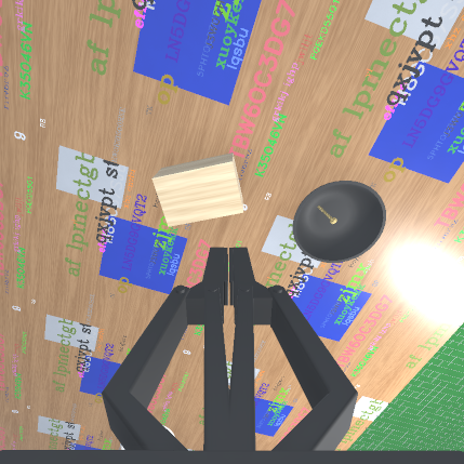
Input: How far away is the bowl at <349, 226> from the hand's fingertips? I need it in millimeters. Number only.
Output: 188
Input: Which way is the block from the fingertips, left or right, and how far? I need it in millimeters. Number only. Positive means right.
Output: -27
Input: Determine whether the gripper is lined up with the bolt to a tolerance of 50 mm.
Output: No.
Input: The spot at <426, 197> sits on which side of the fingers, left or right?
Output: right
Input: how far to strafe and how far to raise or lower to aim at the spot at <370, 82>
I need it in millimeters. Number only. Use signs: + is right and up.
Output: (+127, +106)
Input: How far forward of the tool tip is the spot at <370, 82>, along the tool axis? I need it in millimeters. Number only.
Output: 128
